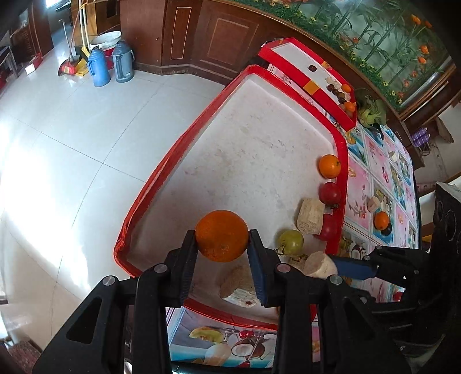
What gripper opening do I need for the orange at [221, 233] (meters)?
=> 0.033 meters
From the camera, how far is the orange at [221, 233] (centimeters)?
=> 10.4 centimeters
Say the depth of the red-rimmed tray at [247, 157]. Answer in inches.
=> 7.5 inches
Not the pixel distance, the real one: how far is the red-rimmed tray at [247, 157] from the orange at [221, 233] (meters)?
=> 0.109 meters
